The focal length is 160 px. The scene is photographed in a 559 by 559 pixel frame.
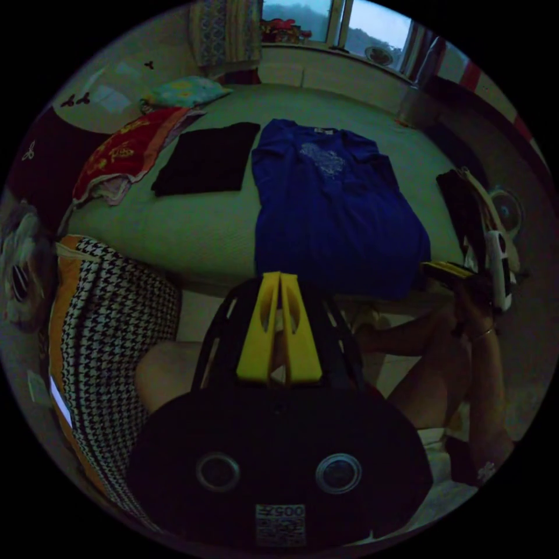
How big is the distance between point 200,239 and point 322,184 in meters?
0.480

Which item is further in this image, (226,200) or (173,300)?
(173,300)

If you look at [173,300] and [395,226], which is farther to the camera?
[173,300]

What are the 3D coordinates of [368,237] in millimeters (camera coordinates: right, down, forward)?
(284, -154, 481)

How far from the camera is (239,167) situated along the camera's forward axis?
1.792ft

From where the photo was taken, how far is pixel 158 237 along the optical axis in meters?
0.499

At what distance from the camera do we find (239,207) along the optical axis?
0.518m

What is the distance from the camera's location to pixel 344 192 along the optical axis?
52.4 cm

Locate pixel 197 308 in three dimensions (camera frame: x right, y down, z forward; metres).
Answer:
(-0.639, 0.186, 1.138)

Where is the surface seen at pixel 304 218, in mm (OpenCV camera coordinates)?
(72, -214, 501)

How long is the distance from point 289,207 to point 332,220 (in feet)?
0.496

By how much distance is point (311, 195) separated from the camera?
1.681 feet

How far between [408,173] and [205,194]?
1068mm

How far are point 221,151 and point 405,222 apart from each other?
827mm

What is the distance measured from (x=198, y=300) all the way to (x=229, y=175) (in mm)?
926

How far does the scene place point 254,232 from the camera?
1.677 ft

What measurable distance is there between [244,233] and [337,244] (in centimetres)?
29.9

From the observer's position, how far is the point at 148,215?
49.9cm

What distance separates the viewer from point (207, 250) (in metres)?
0.520

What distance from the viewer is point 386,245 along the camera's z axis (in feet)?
1.566
